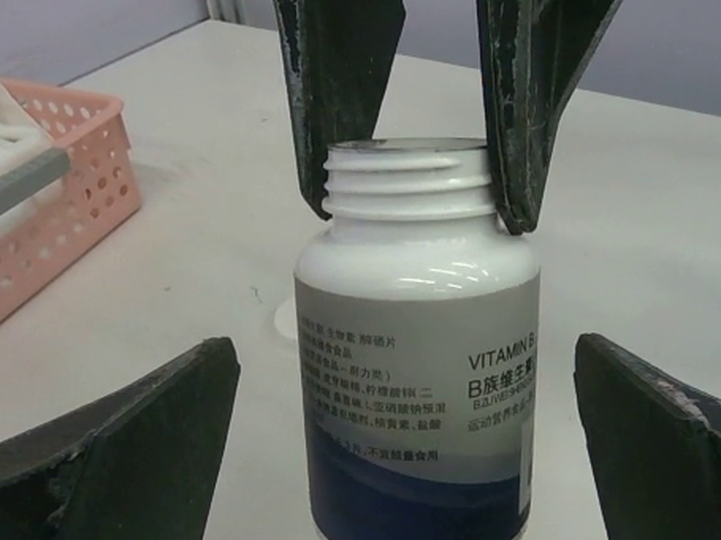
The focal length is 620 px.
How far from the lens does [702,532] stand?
0.265ft

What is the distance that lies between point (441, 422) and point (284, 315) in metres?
0.274

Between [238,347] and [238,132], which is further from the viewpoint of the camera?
[238,132]

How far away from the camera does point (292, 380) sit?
33.5 cm

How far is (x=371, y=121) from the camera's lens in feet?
0.477

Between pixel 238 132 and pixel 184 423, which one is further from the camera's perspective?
pixel 238 132

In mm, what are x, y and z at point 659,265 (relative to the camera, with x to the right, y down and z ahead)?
(189, -3, 374)

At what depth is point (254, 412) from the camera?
0.322 m

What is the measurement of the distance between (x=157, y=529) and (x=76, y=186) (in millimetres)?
353

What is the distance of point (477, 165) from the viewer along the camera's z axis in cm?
10.7

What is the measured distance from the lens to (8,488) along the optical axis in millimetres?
70

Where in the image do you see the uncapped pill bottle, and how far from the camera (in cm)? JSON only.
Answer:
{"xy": [417, 414], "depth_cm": 10.5}

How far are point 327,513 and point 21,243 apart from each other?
0.337 m

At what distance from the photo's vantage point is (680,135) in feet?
1.603

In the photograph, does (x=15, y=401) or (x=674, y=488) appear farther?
(x=15, y=401)

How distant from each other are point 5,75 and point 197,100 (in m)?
0.212

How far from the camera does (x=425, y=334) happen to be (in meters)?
0.102

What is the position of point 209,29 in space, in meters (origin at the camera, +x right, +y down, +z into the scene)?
(-0.181, -0.292, 0.763)
